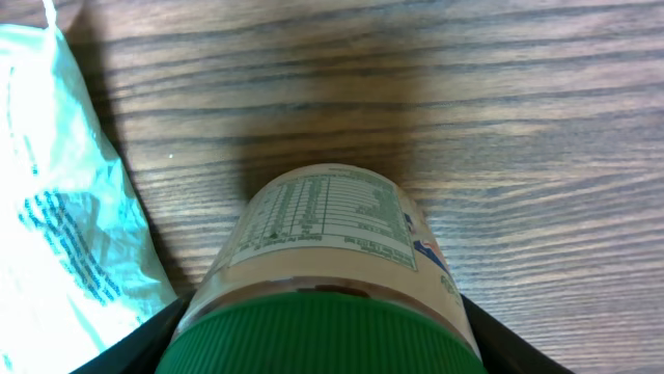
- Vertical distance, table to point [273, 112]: 0.0 cm
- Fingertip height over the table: 3.2 cm
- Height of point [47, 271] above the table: 3.0 cm
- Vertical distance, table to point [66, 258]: 2.9 cm
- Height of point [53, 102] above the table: 2.1 cm
